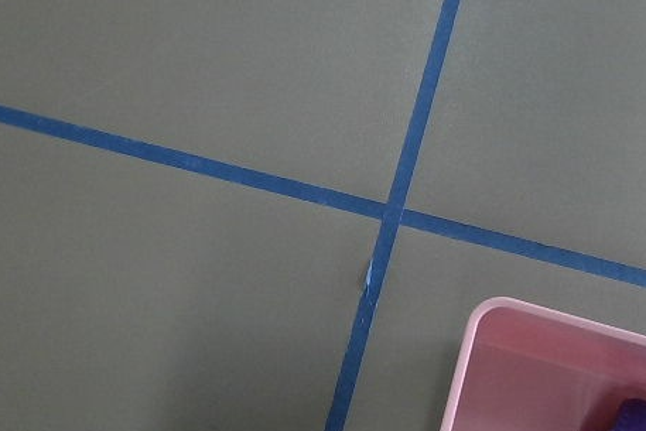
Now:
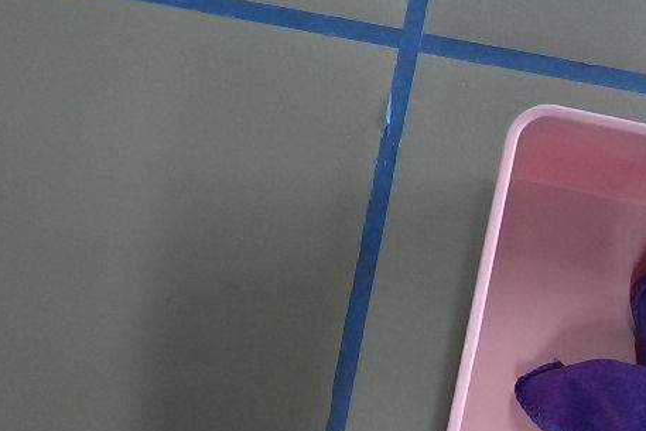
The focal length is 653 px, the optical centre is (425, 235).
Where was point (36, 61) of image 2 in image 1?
[57, 209]
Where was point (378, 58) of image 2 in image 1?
[363, 228]
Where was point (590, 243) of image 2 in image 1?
[542, 406]
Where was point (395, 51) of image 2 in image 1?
[378, 222]
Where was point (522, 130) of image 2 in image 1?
[482, 316]
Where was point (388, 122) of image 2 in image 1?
[367, 284]
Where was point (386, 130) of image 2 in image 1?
[366, 291]
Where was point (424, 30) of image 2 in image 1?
[405, 206]
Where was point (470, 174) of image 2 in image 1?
[437, 335]
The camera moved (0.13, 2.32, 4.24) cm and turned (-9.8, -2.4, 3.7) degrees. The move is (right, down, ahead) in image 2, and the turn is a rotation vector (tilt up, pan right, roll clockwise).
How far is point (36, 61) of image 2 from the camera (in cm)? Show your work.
In image 1: (57, 209)
Lens distortion: small
Without the rotation = (57, 209) rotated by (9.8, 2.4, -3.7) degrees = (81, 120)
Shift in y = 120 − 61 = 59 px
Pixels from centre = 120 − 235 = -115 px
Depth = (focal length × move down − pixels from centre × move ahead) ÷ shift = (653 × 2.32 − (-115) × 4.24) ÷ 59 = (1514.96 − (-487.6)) ÷ 59 = 2002.56 ÷ 59 = 33.9 cm
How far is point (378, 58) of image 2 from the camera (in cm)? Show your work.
In image 1: (363, 228)
Lens distortion: small
Without the rotation = (363, 228) rotated by (9.8, 2.4, -3.7) degrees = (386, 118)
Shift in y = 118 − 58 = 60 px
Pixels from centre = 118 − 235 = -117 px
Depth = (focal length × move down − pixels from centre × move ahead) ÷ shift = (653 × 2.32 − (-117) × 4.24) ÷ 60 = (1514.96 − (-496.08)) ÷ 60 = 2011.04 ÷ 60 = 33.5 cm
